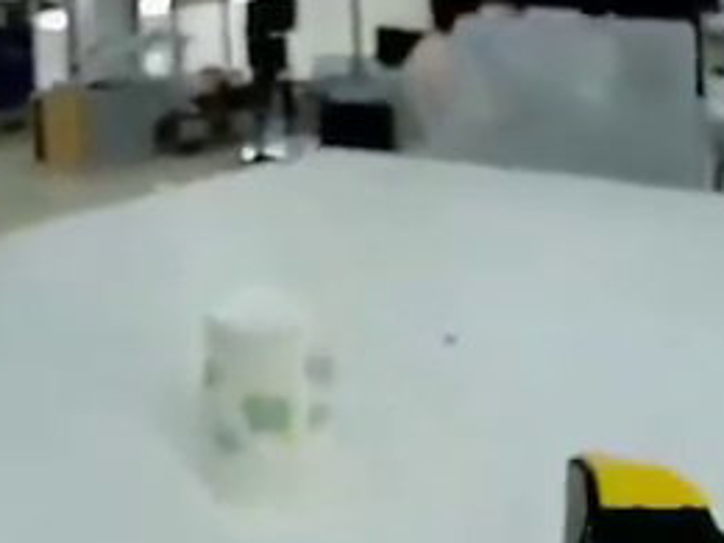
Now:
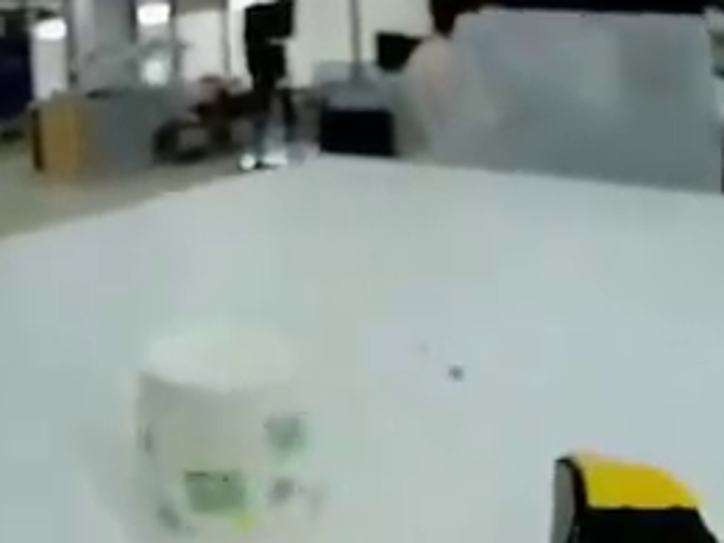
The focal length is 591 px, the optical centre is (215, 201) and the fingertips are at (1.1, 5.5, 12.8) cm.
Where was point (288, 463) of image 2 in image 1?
[301, 443]
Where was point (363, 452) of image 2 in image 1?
[370, 433]
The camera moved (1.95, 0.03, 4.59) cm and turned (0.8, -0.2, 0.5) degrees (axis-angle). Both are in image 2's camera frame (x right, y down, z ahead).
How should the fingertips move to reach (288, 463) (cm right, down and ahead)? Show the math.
In image 1: (301, 443)
Lens distortion: too large to triangulate
Depth: about 16.6 cm
Right of the camera: about 2.2 cm
Down from the camera: about 8.0 cm
From the fingertips = (right, down, depth) - fingertips = (2.2, 8.0, 16.6) - (1.1, 5.5, 12.8) = (1.1, 2.5, 3.8) cm
Between the fingers? no
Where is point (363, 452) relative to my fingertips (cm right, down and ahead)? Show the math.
In image 1: (370, 433)
Lens distortion: too large to triangulate
Depth: about 24.0 cm
Right of the camera: about 6.6 cm
Down from the camera: about 11.2 cm
From the fingertips = (right, down, depth) - fingertips = (6.6, 11.2, 24.0) - (1.1, 5.5, 12.8) = (5.5, 5.7, 11.2) cm
Between the fingers? no
